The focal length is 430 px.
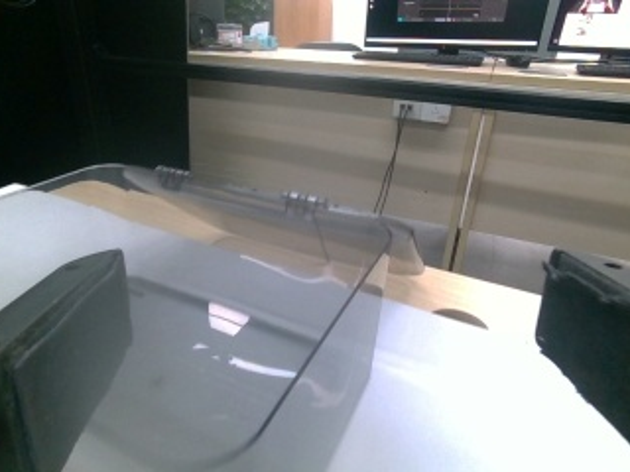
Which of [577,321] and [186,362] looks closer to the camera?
[577,321]

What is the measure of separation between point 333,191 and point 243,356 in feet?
4.352

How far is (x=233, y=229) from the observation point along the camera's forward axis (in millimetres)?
297

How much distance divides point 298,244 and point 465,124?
1.176 meters

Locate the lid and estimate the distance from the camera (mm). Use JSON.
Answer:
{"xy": [292, 221], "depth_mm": 271}

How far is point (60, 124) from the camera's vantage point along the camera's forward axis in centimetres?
134.5

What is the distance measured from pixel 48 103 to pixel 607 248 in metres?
1.767

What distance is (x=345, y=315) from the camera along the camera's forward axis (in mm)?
169

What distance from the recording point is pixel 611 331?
0.236 feet

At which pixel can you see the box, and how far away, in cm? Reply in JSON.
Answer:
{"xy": [223, 325], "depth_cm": 30.4}

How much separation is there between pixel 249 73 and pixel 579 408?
1.067 m

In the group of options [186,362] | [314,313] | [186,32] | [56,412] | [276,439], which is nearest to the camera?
[56,412]

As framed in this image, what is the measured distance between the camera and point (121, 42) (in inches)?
49.74

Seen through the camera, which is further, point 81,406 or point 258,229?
point 258,229

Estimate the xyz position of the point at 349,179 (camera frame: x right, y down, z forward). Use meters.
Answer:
(0.120, -0.199, 1.530)

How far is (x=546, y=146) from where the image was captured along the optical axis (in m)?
1.255

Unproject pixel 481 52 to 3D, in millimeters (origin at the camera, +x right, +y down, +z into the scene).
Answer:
(576, -640, 1508)

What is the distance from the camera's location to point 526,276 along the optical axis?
5.375 ft

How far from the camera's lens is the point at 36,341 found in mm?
60
